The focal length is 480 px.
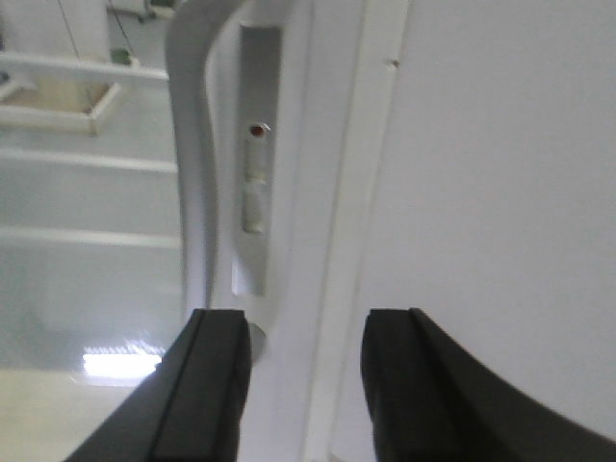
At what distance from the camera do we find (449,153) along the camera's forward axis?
1.179ft

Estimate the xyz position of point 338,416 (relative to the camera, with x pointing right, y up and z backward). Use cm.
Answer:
(3.4, -21.0, -49.9)

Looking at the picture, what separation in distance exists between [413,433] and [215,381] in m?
0.035

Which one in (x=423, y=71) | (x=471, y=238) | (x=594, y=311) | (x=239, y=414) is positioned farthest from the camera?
(x=594, y=311)

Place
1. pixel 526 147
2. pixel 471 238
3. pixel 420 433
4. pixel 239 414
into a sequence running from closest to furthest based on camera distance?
pixel 420 433, pixel 239 414, pixel 526 147, pixel 471 238

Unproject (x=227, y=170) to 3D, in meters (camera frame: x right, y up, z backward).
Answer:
(-0.058, 0.032, -0.355)

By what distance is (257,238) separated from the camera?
0.377 meters

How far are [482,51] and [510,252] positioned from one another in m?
0.176

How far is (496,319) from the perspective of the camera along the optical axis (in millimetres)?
450

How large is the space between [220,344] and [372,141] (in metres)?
0.267

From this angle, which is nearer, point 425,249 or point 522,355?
point 425,249

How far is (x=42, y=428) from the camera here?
112.1 cm

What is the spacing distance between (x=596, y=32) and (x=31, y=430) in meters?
1.304

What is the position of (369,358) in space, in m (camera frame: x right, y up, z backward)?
(0.014, -0.031, -0.104)

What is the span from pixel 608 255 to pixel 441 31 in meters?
0.254

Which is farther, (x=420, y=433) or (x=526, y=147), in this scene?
(x=526, y=147)

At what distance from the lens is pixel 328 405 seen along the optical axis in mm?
479

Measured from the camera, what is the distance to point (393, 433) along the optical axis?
0.253ft

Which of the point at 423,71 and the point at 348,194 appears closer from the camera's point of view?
the point at 423,71

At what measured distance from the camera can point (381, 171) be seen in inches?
14.22

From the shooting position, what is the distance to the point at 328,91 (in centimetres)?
32.2

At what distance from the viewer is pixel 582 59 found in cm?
33.0

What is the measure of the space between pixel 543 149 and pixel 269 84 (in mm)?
211
